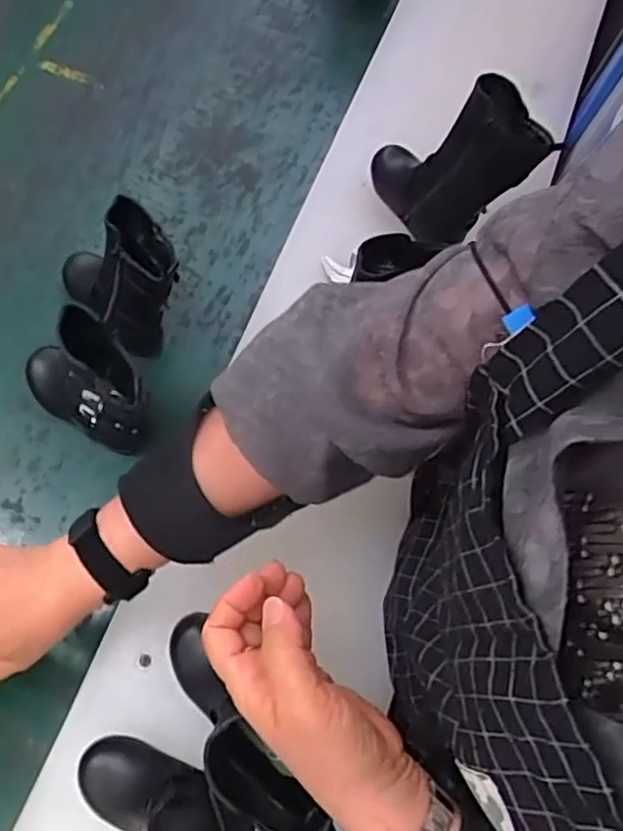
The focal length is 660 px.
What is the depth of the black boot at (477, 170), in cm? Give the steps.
Edges: (391, 211), (526, 107)
Actual size ≈ 16.3 cm
Apparent size = √((526 − 391)² + (211 − 107)²) = 170 px
Depth = focal length × actual size ÷ apparent size = 660 × 16.3 ÷ 170 = 63.3 cm
